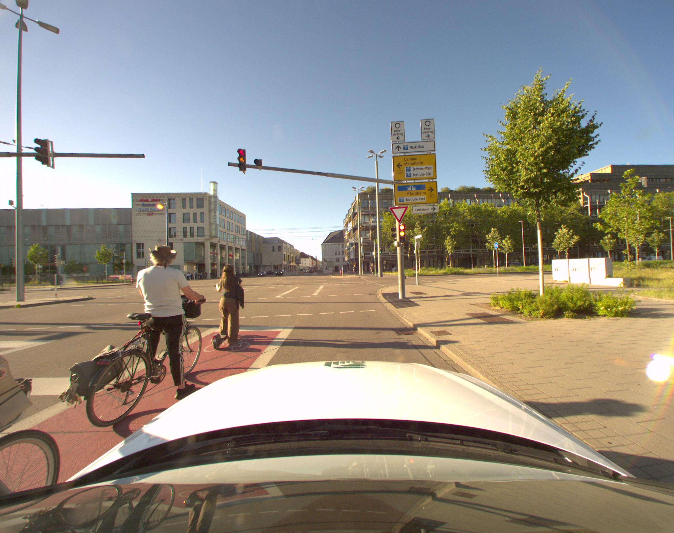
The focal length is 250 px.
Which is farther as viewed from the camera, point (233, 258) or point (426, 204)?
point (233, 258)

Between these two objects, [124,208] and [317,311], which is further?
[124,208]

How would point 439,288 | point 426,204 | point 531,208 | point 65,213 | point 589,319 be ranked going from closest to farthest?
point 589,319 < point 531,208 < point 426,204 < point 439,288 < point 65,213

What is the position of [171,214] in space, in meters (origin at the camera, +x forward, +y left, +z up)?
(61.27, 41.41, 12.02)

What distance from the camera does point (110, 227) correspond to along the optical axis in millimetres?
60097

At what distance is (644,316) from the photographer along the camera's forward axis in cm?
560

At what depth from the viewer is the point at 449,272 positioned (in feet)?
97.8

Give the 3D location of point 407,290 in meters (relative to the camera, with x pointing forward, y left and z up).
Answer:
(14.23, -3.73, -1.43)

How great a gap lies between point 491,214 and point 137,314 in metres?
65.8

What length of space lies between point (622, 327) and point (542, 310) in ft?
4.46

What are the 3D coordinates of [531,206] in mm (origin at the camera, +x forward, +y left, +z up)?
(7320, -5495, 1666)

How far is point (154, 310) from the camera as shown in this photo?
9.47 feet

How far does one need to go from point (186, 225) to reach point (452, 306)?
68117 millimetres

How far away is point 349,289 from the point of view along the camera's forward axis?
16.0 meters

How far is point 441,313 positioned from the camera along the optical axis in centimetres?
747

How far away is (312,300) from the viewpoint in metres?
11.3

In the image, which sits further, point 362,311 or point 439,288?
point 439,288

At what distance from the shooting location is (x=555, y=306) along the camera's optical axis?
613 cm

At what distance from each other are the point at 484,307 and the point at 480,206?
60.2m

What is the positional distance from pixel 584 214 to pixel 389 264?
2156 inches

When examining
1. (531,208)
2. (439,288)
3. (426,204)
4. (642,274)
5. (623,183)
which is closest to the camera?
(531,208)

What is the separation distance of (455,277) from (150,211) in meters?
68.7

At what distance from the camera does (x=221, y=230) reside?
227ft
